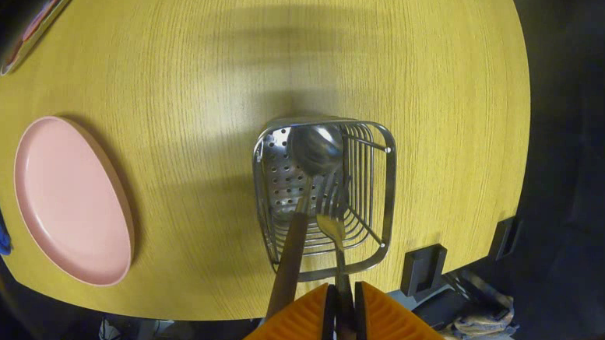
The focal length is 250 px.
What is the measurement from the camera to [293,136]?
8.58 inches

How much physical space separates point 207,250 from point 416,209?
238 mm

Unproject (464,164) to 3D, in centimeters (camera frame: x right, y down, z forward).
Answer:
(19.6, -1.1, 26.8)

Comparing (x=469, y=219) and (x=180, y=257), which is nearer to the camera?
(x=180, y=257)

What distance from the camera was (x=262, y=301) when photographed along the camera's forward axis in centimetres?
26.7

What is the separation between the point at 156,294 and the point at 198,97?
25.8 cm

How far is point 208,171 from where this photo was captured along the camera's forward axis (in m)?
0.220

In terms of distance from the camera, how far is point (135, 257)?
22.4 cm

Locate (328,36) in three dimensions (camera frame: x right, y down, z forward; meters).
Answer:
(0.018, -0.144, 0.207)

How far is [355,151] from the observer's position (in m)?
0.229

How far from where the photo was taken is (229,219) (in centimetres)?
23.4

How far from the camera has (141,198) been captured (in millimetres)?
213

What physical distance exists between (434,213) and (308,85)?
224 millimetres

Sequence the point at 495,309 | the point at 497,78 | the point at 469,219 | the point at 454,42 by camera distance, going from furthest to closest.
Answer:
the point at 495,309
the point at 469,219
the point at 497,78
the point at 454,42

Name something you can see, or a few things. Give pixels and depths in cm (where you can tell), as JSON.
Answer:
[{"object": "spoon", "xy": [311, 166], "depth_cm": 22.8}, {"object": "pink plate", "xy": [69, 201]}, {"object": "fork", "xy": [333, 228]}, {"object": "wire cutlery holder", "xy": [324, 197]}, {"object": "light wooden table", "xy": [311, 37], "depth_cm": 20.5}]

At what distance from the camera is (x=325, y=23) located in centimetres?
20.3

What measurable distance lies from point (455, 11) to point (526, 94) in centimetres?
18.7

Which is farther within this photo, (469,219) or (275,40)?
(469,219)
